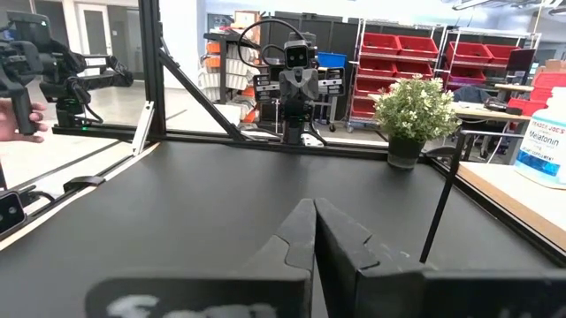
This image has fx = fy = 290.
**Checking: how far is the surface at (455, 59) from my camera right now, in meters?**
4.30 meters

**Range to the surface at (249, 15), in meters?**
3.31 meters

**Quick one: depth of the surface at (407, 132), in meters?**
0.62 meters

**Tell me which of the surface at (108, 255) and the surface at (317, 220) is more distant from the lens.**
the surface at (108, 255)

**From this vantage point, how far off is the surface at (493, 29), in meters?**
4.36 meters

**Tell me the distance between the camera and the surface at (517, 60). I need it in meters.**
4.03 meters

